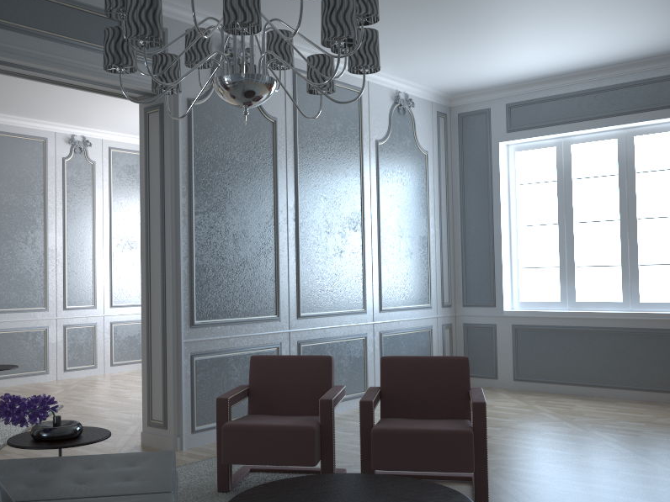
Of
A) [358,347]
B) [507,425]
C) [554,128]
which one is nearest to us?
[507,425]

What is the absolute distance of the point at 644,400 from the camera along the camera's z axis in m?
6.10

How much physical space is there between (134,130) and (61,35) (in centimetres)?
447

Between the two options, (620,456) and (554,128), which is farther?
(554,128)

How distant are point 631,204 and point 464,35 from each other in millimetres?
2171

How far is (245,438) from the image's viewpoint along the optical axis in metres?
3.43

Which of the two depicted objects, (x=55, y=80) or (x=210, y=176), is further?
(x=210, y=176)

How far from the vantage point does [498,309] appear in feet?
22.6

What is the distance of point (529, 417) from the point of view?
545cm

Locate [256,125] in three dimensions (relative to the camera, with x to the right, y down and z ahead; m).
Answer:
(-0.54, -0.87, 5.14)

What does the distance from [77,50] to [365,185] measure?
271cm

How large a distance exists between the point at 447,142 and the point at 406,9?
2.48 meters

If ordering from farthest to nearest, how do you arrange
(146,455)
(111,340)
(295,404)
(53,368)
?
(111,340) → (53,368) → (295,404) → (146,455)

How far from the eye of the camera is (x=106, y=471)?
259 cm

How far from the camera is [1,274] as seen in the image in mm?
7386

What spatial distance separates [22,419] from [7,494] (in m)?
0.73

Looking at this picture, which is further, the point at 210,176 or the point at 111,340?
the point at 111,340

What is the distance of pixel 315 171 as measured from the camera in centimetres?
562

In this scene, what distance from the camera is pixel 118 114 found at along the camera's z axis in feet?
24.8

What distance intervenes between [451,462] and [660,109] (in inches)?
160

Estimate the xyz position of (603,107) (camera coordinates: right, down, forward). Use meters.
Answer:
(2.25, -1.20, 6.33)

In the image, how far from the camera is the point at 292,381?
3.90 metres

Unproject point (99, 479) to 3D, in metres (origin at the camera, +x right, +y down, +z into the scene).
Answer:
(-0.79, 0.77, 2.49)
